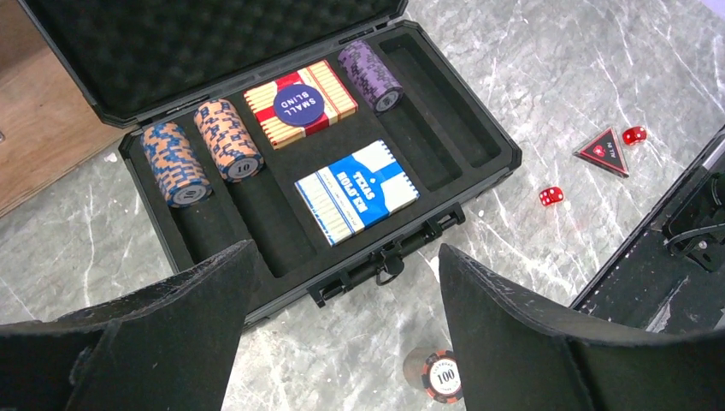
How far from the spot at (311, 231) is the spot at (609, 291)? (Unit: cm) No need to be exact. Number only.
33
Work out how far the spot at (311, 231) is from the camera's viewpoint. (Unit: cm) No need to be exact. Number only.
32
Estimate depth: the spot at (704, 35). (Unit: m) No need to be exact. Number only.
0.53
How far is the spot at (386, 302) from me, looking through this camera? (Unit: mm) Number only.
370
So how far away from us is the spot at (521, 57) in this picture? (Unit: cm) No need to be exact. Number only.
48
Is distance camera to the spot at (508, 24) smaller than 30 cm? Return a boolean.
false
